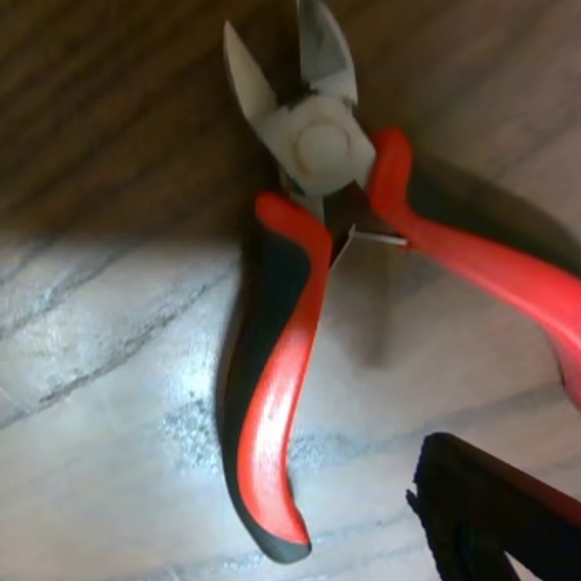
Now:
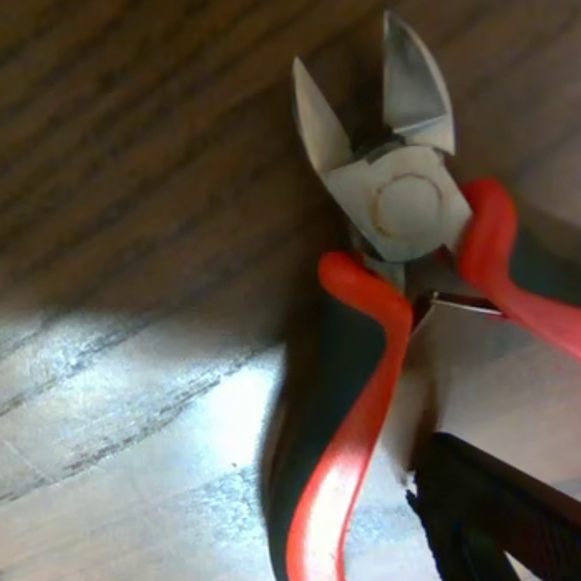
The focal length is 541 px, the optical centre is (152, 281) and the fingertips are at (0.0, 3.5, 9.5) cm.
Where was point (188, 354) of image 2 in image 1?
[148, 289]
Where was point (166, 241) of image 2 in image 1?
[126, 185]
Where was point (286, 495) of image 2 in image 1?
[234, 423]
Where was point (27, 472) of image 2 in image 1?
[7, 405]
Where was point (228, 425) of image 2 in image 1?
[185, 356]
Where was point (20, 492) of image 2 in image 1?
[1, 424]
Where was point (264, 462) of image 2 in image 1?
[218, 392]
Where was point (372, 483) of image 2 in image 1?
[314, 412]
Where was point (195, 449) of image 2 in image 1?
[156, 380]
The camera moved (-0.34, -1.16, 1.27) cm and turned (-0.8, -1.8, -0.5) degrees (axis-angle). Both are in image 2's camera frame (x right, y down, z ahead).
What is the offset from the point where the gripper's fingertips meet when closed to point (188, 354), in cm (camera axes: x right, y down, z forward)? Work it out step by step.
Same point in image 1: (148, 289)
Lens distortion: small
Without the rotation = (148, 289) rotated by (0.8, 1.8, 0.5) degrees = (165, 281)
Parallax in y = 281 - 354 = -73 px
Pixels from centre = 281 - 281 = 0 px
Depth = (focal length · move down - pixels from centre · move ahead) / parallax = (541 · (-1.16) - 0 · 1.27) / (-73) = (-627.56 - 0) / (-73) = -627.56 / (-73) = 8.6 cm
Right of the camera = (x - centre x) · depth / focal length = (188 - 152) · 8.6 / 541 = 0.6 cm
Down from the camera = (y - centre y) · depth / focal length = (354 - 281) · 8.6 / 541 = 1.2 cm
From the fingertips = (right, down, depth) - fingertips = (0.6, 1.2, 8.6) - (0.0, 3.5, 9.5) = (0.6, -2.3, -0.9) cm
Would closing now pinch that exact spot? no
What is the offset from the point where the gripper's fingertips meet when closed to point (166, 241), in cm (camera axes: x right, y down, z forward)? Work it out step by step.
Same point in image 1: (126, 185)
Lens distortion: small
Without the rotation = (126, 185) rotated by (0.8, 1.8, 0.5) degrees = (144, 177)
Parallax in y = 177 - 241 = -64 px
Pixels from centre = 177 - 281 = -104 px
Depth = (focal length · move down - pixels from centre · move ahead) / parallax = (541 · (-1.16) - (-104) · 1.27) / (-64) = (-627.56 - (-132.08)) / (-64) = -495.48 / (-64) = 7.7 cm
Right of the camera = (x - centre x) · depth / focal length = (166 - 152) · 7.7 / 541 = 0.2 cm
Down from the camera = (y - centre y) · depth / focal length = (241 - 281) · 7.7 / 541 = -0.6 cm
From the fingertips = (right, down, depth) - fingertips = (0.2, -0.6, 7.7) - (0.0, 3.5, 9.5) = (0.2, -4.1, -1.8) cm
Would closing now pinch that exact spot? no
